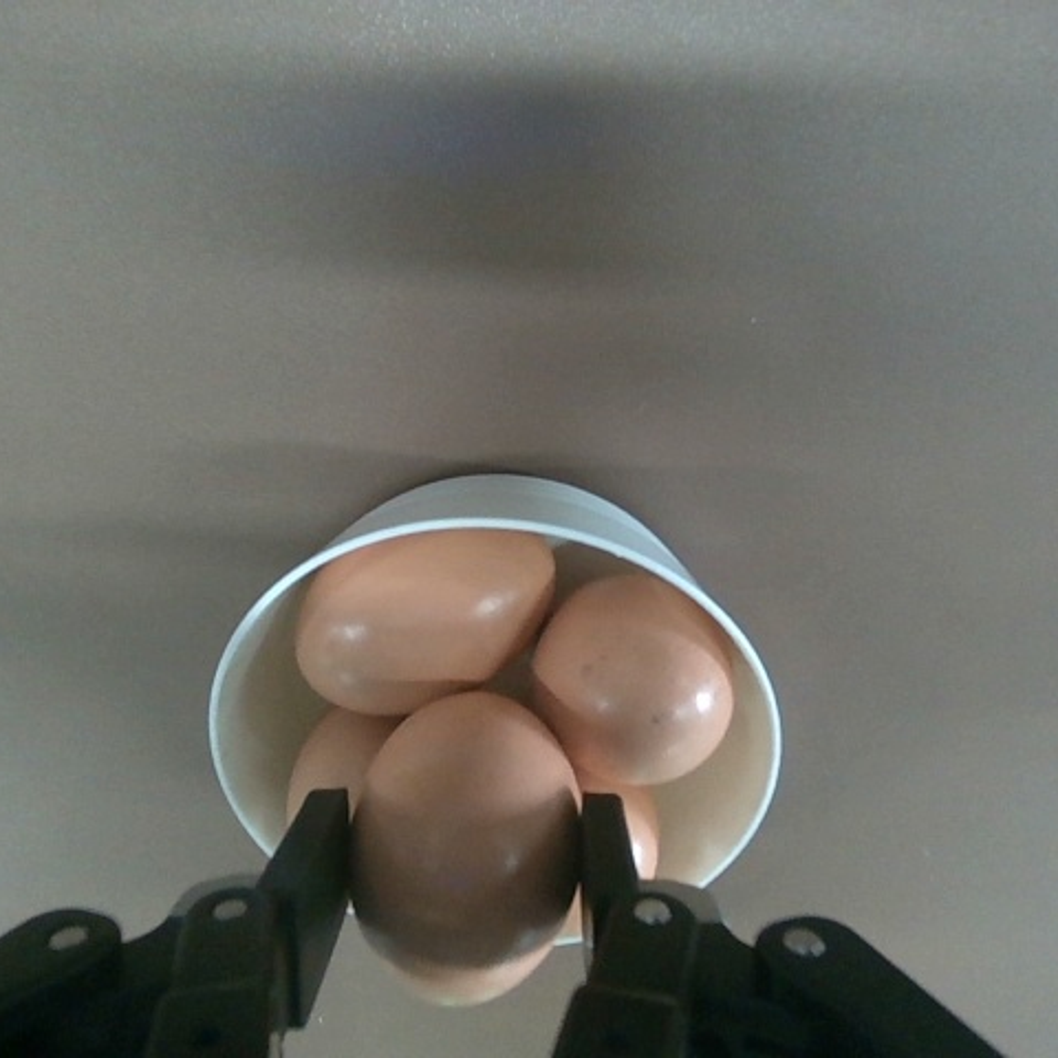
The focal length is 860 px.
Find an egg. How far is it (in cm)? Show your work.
Position in the image: (466, 847)
Edges: (461, 1004), (469, 695)
Span in the image = √((469 − 461)² + (1004 − 695)²) = 309 px
Actual span ≈ 5.2 cm
Depth = focal length × actual span / span in the image = 860 × 5.2 / 309 = 14.5 cm
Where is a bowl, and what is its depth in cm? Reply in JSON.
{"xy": [739, 649], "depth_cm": 17.0}
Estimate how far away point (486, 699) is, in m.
0.165
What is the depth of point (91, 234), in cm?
17.1
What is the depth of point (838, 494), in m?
0.194
